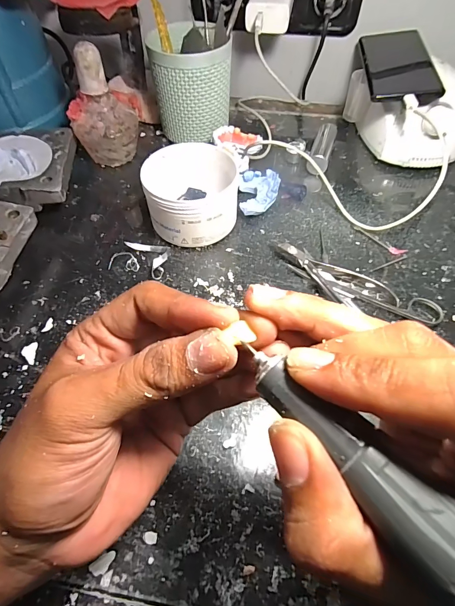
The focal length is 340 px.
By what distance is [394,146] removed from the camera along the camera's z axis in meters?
0.411

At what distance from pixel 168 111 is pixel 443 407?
0.450 meters

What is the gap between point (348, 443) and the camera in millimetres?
95

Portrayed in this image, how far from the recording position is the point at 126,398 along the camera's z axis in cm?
12.2

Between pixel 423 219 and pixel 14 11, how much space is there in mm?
500

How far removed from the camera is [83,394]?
12.2 cm

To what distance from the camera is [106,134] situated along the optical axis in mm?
392

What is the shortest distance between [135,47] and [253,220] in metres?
0.283

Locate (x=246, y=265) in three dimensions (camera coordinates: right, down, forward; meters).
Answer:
(0.019, -0.038, 0.341)

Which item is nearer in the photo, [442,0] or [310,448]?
[310,448]

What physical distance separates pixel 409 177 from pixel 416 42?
0.195m

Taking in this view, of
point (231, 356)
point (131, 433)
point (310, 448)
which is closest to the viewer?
point (310, 448)

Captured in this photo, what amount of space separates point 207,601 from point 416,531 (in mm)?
172

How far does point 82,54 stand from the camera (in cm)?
34.7

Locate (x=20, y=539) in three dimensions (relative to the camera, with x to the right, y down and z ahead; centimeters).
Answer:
(-7.6, 8.7, 12.7)

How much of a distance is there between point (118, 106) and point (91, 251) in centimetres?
18.1

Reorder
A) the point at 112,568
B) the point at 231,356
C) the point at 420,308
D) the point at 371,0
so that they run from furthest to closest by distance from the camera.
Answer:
the point at 371,0
the point at 420,308
the point at 112,568
the point at 231,356

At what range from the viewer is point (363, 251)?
1.155 ft

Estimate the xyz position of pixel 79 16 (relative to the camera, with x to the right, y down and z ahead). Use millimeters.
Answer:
(-149, -289, 347)

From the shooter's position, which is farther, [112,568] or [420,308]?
[420,308]

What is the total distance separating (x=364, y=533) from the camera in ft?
0.288

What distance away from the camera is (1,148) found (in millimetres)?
379

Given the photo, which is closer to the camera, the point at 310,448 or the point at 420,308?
the point at 310,448
